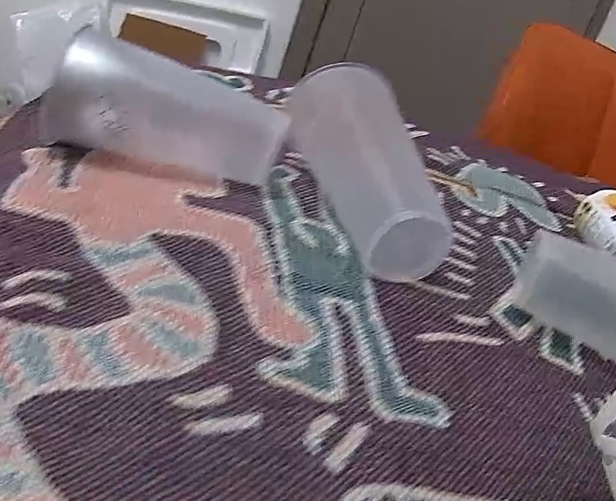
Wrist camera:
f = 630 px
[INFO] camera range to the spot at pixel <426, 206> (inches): 14.3
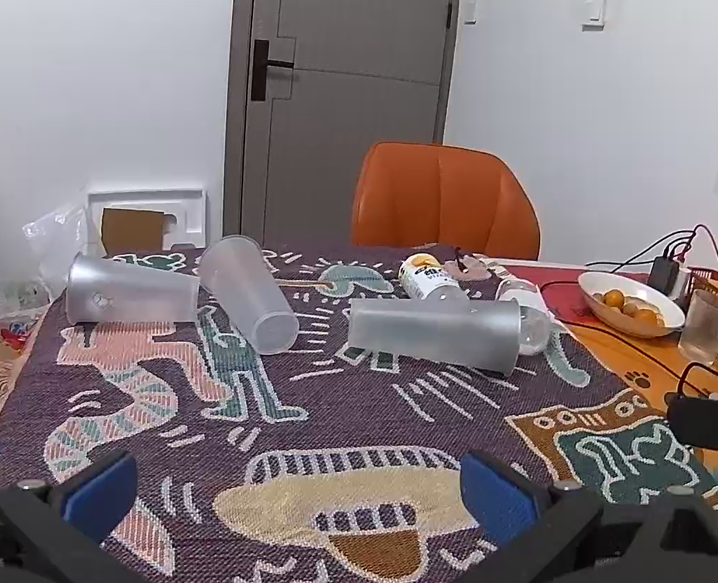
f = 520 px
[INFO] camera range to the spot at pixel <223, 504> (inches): 13.8
